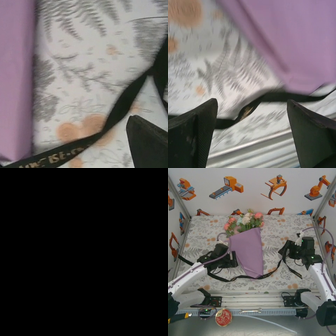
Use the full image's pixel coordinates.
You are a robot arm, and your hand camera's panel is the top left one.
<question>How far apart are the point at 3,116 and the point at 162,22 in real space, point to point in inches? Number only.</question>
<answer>8.6</answer>
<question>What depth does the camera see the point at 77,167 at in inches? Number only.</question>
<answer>12.7</answer>
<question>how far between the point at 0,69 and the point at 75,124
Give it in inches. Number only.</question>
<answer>4.7</answer>
